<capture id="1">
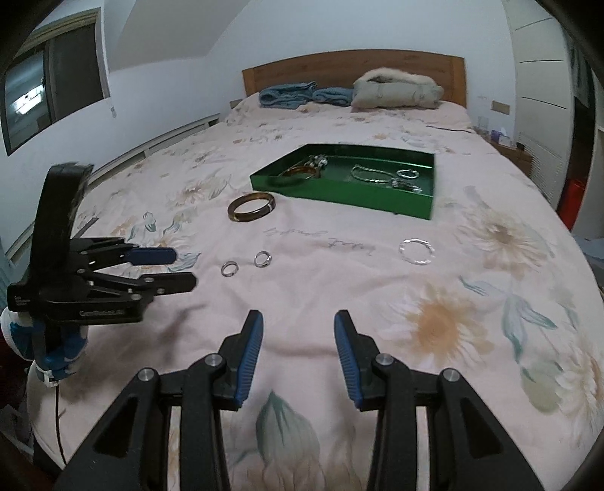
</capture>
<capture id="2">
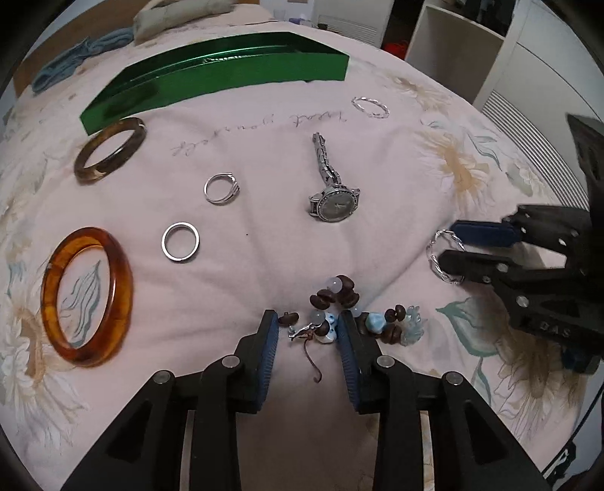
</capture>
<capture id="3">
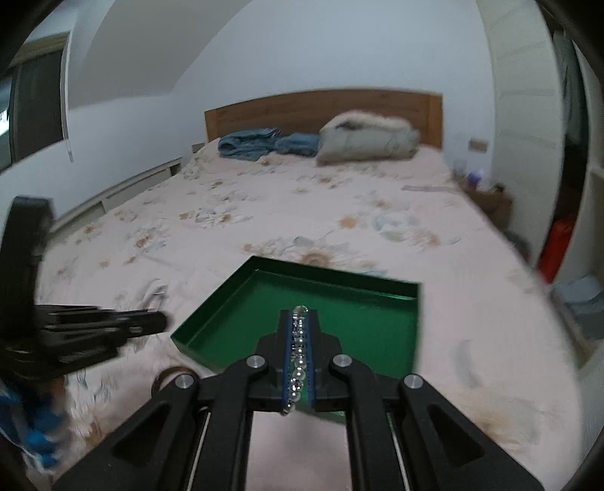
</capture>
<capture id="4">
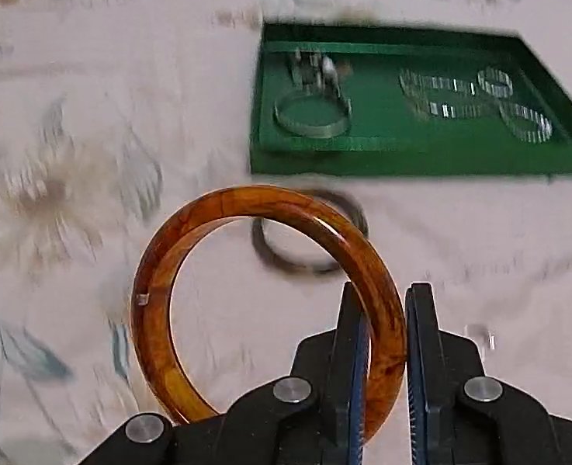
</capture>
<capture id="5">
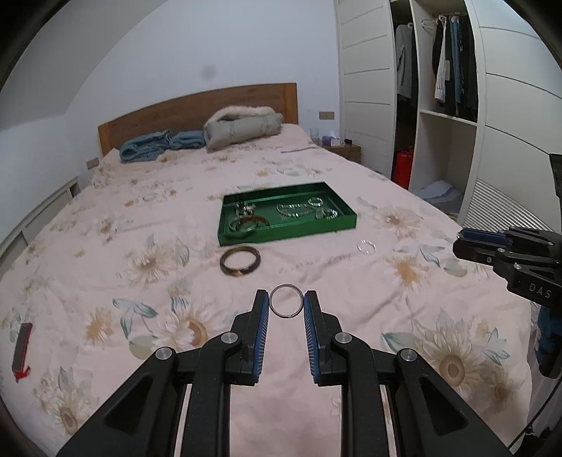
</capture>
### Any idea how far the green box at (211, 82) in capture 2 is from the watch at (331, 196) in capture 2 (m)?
0.182 m

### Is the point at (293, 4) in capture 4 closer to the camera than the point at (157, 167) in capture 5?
Yes

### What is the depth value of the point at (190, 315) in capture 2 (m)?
0.087 m

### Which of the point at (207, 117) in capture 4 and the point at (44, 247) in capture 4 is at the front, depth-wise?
The point at (44, 247) in capture 4

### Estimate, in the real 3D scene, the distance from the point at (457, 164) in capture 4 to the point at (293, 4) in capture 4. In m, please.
0.349 m

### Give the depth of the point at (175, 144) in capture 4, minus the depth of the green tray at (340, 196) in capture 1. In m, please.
0.057 m

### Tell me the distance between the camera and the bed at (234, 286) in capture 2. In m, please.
0.096 m

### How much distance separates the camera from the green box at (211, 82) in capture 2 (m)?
0.164 m

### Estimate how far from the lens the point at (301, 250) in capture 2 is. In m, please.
0.108 m

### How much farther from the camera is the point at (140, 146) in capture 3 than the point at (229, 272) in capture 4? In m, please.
1.211 m

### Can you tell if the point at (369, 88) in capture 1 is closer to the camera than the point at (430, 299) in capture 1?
No

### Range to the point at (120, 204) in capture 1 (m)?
0.544 m

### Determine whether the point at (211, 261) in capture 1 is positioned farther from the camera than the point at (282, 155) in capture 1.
No

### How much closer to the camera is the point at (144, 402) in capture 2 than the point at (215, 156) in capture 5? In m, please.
1.138 m

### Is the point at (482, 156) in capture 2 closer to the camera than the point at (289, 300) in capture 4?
Yes

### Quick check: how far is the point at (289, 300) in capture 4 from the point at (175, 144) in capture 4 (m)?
0.166 m

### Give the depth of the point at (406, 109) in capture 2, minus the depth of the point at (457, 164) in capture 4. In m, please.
-0.150 m

